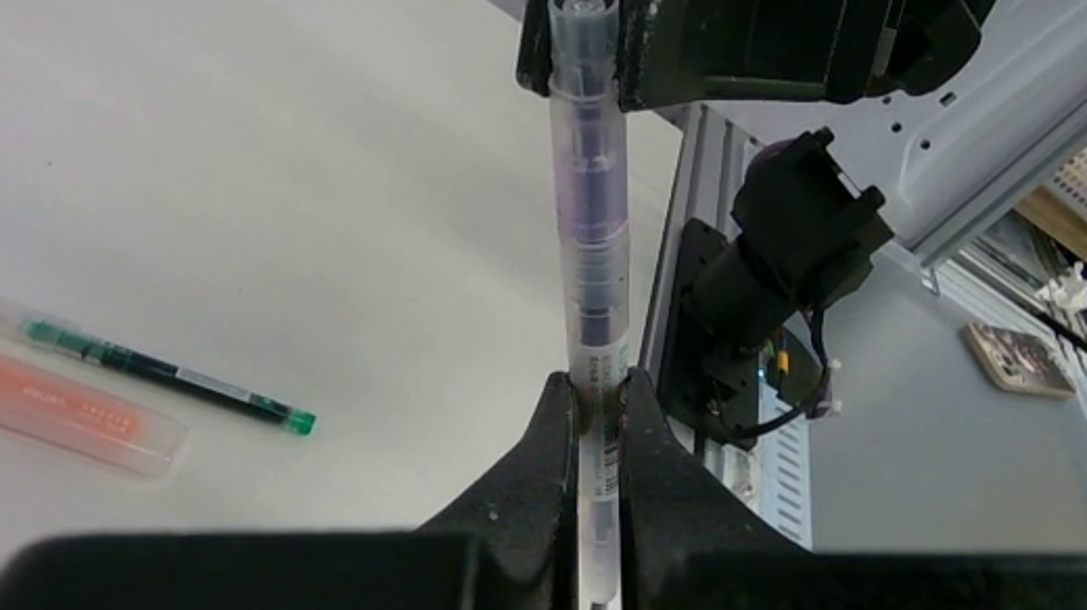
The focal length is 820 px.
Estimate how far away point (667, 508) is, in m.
0.086
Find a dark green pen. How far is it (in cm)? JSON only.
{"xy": [168, 383], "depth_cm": 33.2}
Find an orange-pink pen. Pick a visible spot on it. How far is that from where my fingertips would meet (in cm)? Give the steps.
Where the fingertips would meet: pixel (598, 390), depth ≈ 14.9 cm
Orange-pink pen: pixel (53, 393), depth ≈ 29.7 cm
Ahead = object depth - fingertip depth = 29.7 - 14.9 = 14.8 cm
Right of the fingertips ≈ -20.1 cm
Down from the fingertips ≈ 2.0 cm
Total distance = √(ahead² + right² + down²) = √(14.8² + (-20.1)² + 2.0²) = 25.0 cm
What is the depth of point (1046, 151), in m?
0.759
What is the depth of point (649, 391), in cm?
13.1
